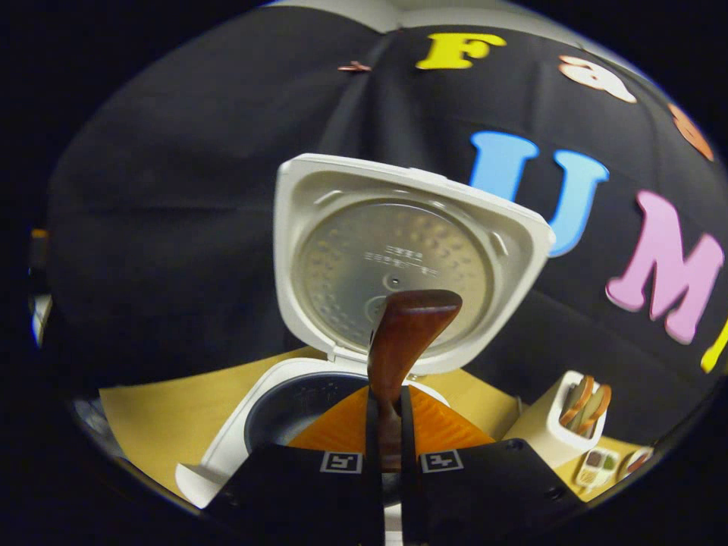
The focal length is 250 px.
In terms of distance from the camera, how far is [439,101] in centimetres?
43.6

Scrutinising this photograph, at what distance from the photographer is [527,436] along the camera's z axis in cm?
23.5

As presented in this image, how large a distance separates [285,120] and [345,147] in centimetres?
27.8

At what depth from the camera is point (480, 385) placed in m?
0.475

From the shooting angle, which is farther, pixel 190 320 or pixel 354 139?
pixel 190 320

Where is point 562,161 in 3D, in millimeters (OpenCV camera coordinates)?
(427, -287, 348)

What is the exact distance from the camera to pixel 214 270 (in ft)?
2.506

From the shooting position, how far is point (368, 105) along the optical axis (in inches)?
20.16

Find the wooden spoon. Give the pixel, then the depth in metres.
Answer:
[401, 337], 0.090 metres

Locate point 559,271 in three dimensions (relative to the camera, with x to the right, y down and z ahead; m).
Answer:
(0.427, -0.008, 0.412)

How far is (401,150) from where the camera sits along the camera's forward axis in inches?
20.56

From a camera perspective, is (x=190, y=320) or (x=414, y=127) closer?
(x=414, y=127)

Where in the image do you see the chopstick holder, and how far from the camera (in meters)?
[556, 425], 0.194 meters

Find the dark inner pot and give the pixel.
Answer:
(295, 413)

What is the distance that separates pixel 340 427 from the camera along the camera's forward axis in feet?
0.274

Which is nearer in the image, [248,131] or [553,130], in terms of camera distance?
[553,130]

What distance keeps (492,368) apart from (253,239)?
34.47 inches

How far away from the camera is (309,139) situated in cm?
61.3

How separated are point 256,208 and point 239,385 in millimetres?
621

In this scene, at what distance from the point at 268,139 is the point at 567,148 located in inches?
33.54
